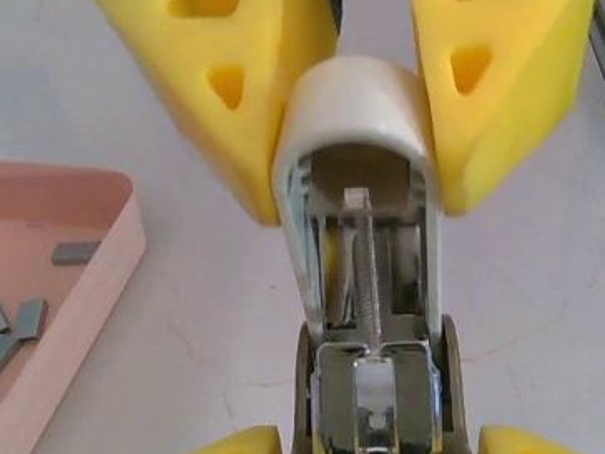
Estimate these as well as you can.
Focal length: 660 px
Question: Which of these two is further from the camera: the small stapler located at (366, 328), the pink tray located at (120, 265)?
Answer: the pink tray

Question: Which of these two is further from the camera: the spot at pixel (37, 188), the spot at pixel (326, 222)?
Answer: the spot at pixel (37, 188)

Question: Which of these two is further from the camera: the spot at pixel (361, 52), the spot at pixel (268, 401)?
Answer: the spot at pixel (361, 52)

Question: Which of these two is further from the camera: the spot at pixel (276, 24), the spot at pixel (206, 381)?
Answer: the spot at pixel (206, 381)

